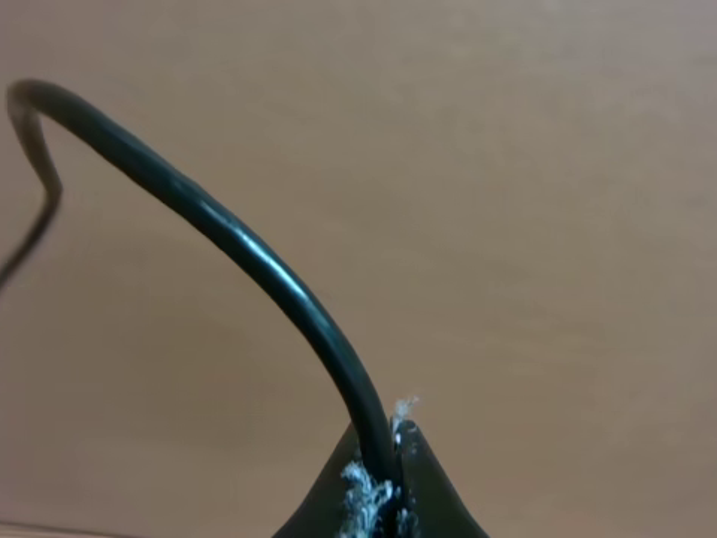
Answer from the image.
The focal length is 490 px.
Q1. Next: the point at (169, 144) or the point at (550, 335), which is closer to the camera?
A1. point at (169, 144)

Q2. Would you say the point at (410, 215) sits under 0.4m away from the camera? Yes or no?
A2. Yes.

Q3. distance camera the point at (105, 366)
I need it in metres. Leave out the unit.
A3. 0.337

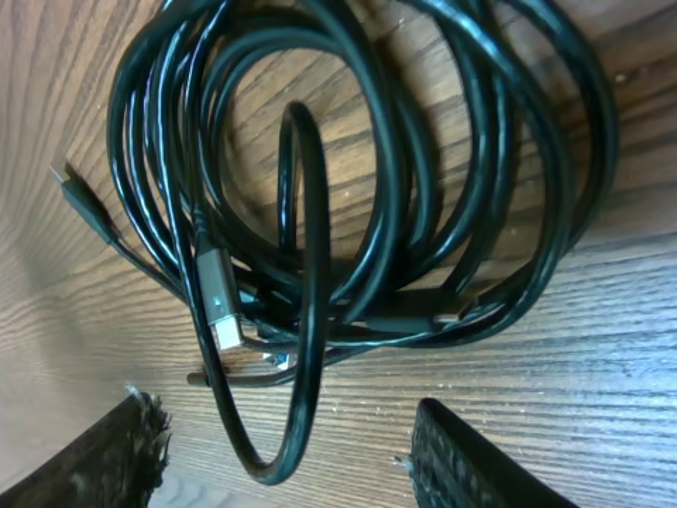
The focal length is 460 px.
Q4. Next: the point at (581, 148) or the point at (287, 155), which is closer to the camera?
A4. point at (581, 148)

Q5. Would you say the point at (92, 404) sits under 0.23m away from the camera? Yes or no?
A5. No.

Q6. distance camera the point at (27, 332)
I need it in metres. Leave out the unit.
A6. 0.363

